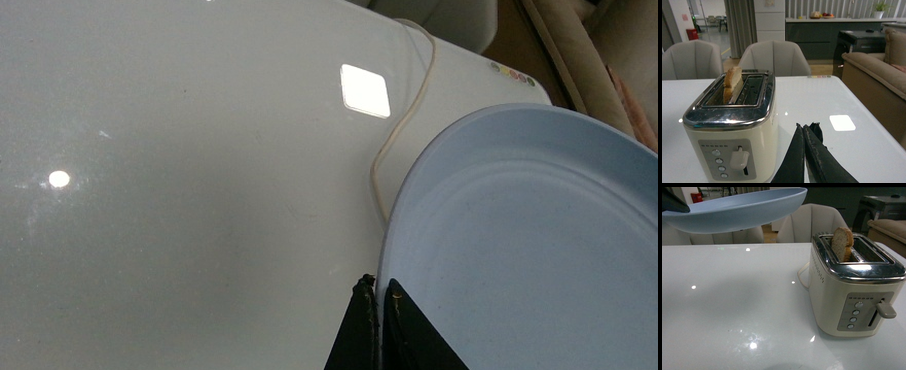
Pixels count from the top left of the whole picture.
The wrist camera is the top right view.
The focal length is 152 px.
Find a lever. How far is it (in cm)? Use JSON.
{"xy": [739, 159], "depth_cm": 22.8}
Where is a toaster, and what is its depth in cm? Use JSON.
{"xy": [730, 133], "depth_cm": 22.7}
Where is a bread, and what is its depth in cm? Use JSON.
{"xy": [732, 84], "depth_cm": 31.6}
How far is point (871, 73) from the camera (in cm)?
122.3
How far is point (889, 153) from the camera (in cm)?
40.5
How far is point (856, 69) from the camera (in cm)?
144.4
